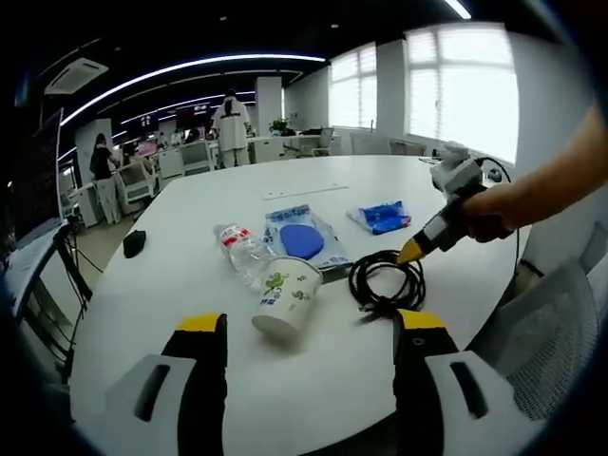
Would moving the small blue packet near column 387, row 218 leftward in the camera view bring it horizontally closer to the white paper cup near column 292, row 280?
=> yes
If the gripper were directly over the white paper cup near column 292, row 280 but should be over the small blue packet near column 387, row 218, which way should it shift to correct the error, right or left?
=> right
